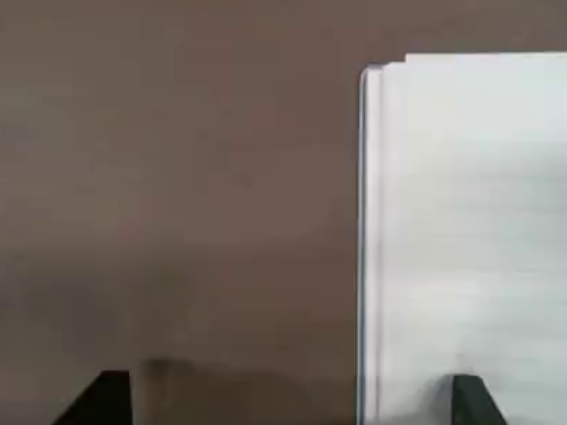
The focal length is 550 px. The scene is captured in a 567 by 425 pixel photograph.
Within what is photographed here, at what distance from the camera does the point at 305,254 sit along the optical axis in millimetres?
153

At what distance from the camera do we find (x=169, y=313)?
160 millimetres

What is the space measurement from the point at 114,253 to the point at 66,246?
0.048 feet

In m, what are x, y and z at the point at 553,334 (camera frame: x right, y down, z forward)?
(0.070, 0.032, 0.136)

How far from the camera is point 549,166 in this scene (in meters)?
0.134

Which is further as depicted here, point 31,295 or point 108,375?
point 31,295

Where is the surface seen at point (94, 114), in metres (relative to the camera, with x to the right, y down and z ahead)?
(-0.054, -0.028, 0.161)

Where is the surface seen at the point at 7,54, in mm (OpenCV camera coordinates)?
(-81, -47, 164)

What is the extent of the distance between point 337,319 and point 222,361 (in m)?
0.035

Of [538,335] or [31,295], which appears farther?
[31,295]

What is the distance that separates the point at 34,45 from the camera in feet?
0.535

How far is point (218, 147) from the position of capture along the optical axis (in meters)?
0.156

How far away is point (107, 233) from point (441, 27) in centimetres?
11.1

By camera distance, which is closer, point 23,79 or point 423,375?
point 423,375

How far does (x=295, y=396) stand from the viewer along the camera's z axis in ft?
0.508

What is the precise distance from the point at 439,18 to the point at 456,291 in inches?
2.89

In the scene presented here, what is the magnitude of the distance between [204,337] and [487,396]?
78 mm

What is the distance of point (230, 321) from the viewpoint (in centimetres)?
15.7

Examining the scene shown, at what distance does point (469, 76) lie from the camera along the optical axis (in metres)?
0.137

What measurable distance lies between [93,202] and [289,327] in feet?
0.221

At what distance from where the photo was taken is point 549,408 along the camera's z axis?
0.450 ft
